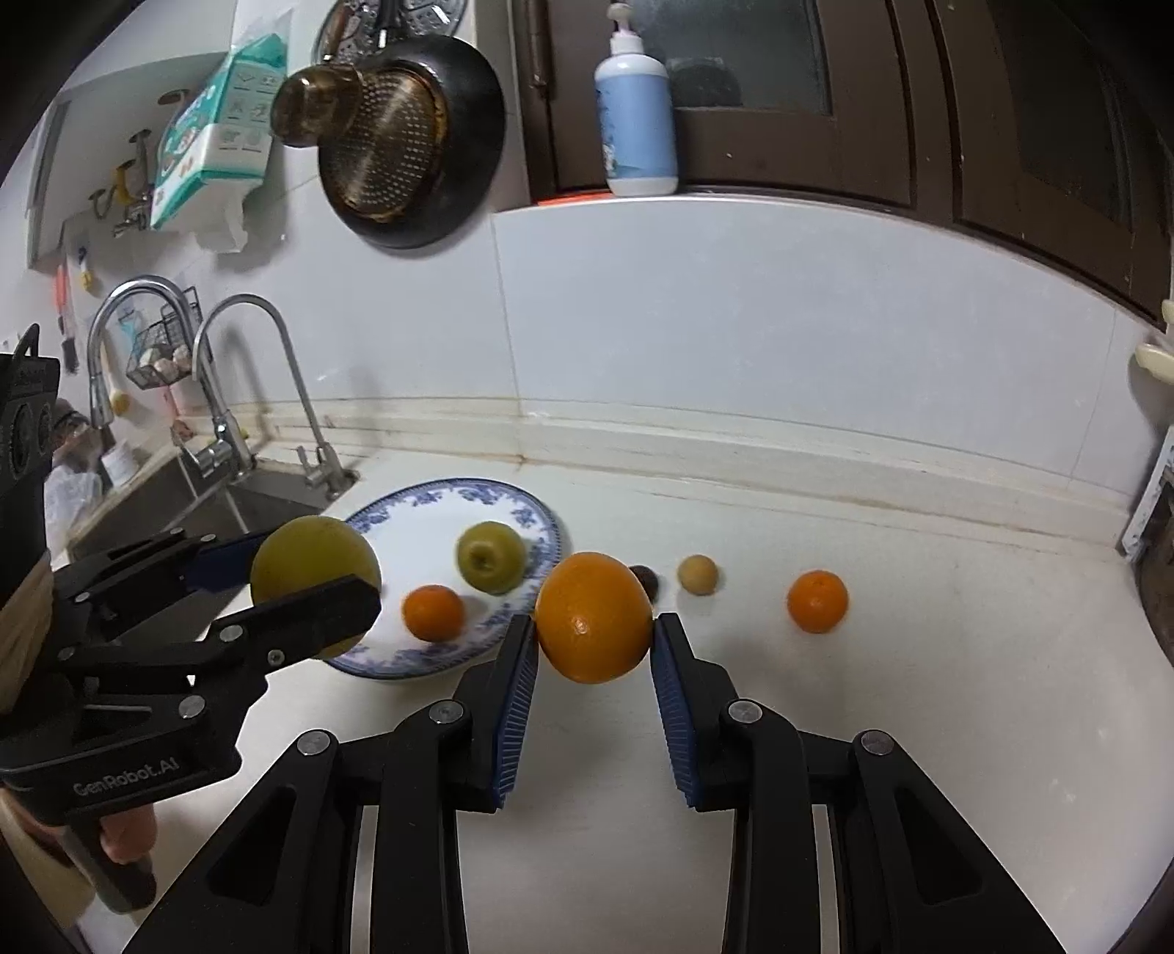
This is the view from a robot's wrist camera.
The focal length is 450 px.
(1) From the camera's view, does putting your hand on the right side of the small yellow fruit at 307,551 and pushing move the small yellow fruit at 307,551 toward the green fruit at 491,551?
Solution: No.
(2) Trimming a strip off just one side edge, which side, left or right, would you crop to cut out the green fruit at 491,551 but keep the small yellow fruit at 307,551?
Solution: Right.
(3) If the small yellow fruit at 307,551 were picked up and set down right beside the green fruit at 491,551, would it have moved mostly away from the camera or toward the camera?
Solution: Away from the camera.
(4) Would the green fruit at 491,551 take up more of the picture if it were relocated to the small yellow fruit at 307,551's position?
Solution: Yes.
